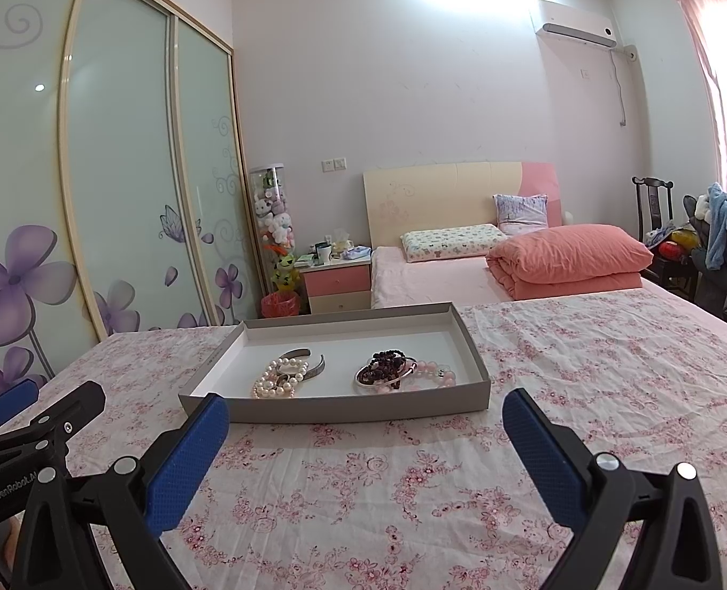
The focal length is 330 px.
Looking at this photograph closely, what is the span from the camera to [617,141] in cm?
202.2

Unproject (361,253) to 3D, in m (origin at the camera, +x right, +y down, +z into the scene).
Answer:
(-0.016, -0.278, 2.221)

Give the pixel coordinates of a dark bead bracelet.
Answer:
(386,365)

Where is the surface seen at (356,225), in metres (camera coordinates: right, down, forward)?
(-0.054, -0.520, 2.415)

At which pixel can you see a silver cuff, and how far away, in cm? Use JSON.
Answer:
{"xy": [317, 368], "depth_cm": 39.4}

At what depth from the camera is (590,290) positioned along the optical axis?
1127 millimetres

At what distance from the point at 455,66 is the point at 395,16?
24.73 inches

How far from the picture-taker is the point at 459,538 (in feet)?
0.551

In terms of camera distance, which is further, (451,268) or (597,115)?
(597,115)

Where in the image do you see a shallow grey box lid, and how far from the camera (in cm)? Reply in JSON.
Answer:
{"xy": [335, 408], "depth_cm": 29.5}

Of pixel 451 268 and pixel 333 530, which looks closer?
pixel 333 530

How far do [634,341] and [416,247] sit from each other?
5.456ft

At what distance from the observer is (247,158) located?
2274 mm

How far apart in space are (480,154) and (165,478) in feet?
8.419

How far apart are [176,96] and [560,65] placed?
9.237ft

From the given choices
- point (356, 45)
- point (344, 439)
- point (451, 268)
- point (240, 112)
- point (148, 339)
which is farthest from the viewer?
point (240, 112)

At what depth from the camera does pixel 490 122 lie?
2103 mm

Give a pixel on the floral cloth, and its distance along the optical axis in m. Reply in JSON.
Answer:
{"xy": [581, 379], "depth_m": 0.297}

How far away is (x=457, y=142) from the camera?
2178mm

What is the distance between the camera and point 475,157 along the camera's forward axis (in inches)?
86.75

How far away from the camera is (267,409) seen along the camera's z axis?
302 mm
